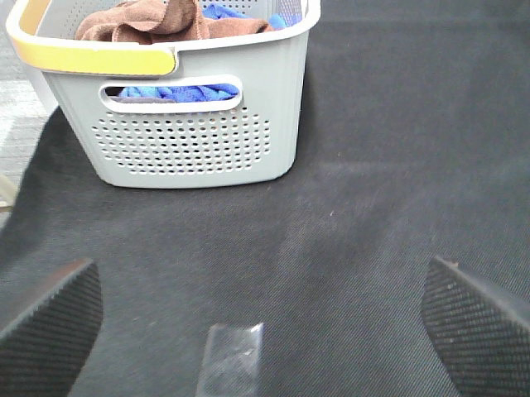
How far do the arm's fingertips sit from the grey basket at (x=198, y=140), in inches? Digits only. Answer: 12
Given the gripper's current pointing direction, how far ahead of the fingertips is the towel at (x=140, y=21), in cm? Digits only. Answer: 38
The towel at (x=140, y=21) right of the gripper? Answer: No.
